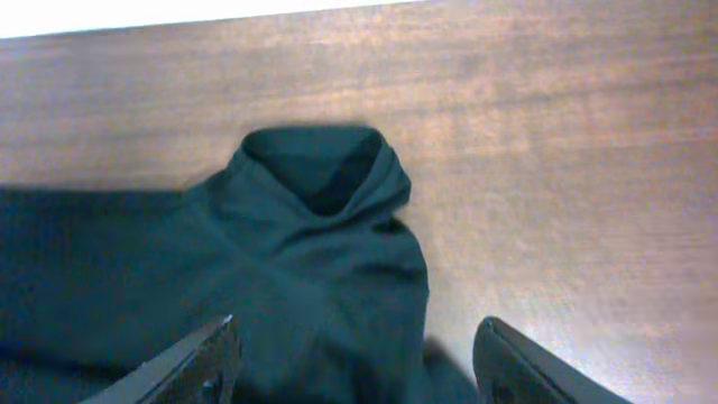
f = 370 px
(1) Range to the clothes at pixel (x=325, y=225)?
Solution: 277 millimetres.
(2) Before grasping the clothes at pixel (x=325, y=225), should you move the gripper right?
Solution: Nope.
